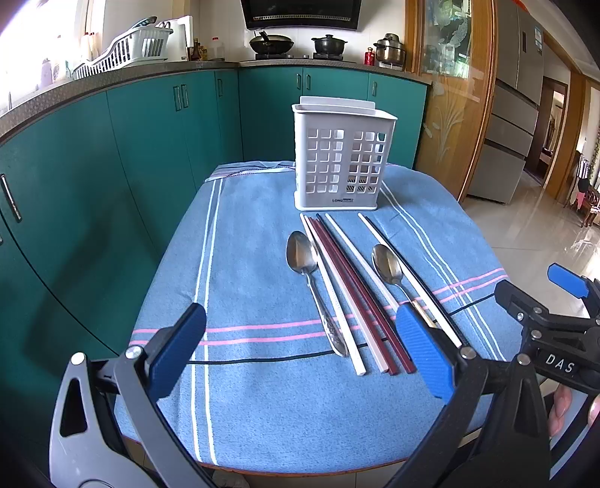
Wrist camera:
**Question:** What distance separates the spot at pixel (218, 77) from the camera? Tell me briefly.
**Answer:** From where the picture was taken, the spot at pixel (218, 77) is about 92.0 cm away.

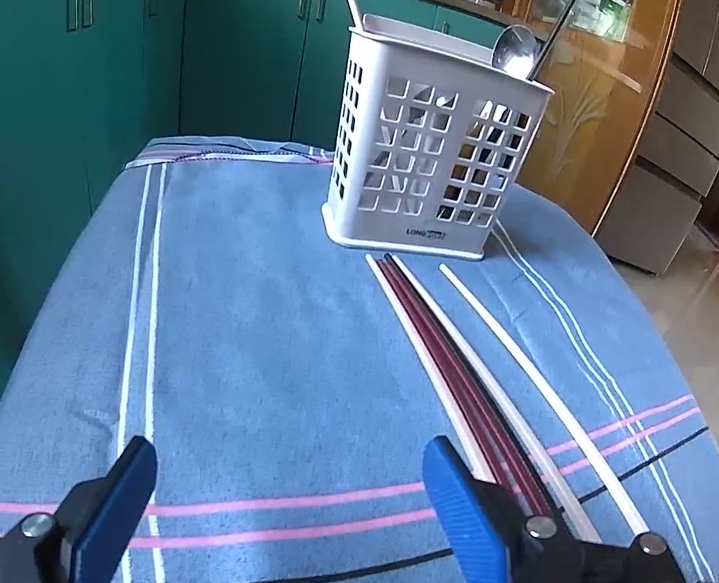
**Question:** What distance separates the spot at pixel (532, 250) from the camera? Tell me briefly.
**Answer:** From where the picture was taken, the spot at pixel (532, 250) is about 39.2 cm away.

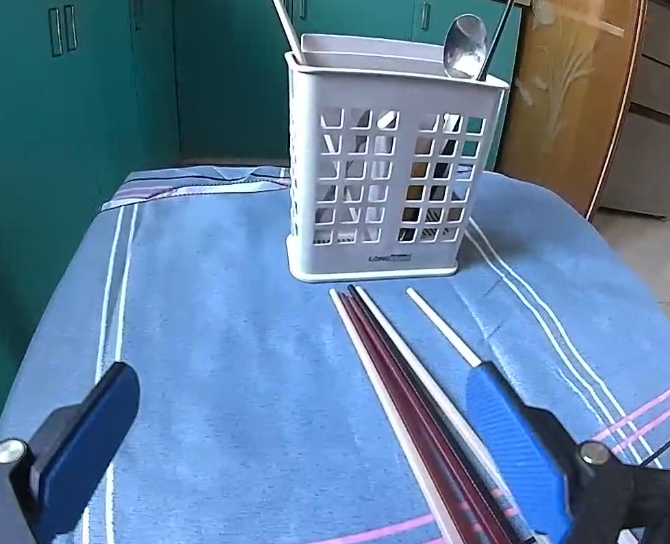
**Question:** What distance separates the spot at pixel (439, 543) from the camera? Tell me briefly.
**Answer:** From where the picture was taken, the spot at pixel (439, 543) is about 16.9 cm away.

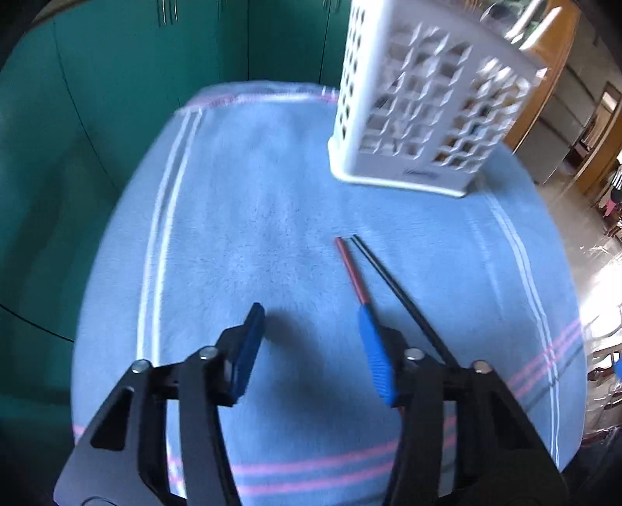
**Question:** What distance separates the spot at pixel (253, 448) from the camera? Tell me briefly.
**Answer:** From where the picture was taken, the spot at pixel (253, 448) is about 8.7 cm away.

